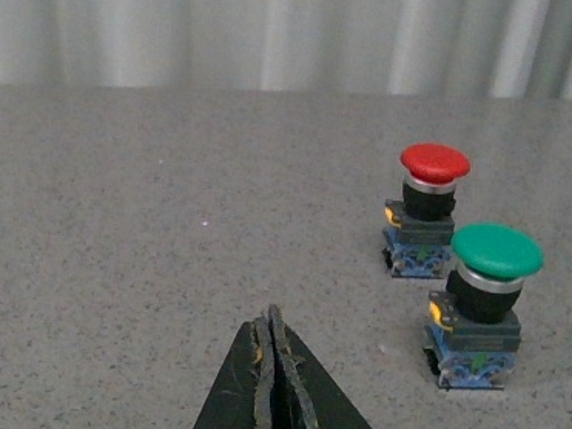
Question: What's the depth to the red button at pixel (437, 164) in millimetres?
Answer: 343

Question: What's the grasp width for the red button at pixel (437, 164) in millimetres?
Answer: 35

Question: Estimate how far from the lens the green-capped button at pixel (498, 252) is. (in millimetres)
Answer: 266

